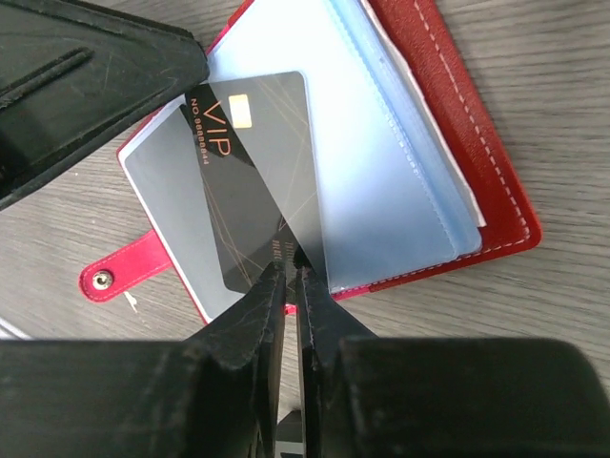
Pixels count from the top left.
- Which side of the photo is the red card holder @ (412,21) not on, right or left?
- Left.
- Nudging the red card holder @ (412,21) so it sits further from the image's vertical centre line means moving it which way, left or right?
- Right.
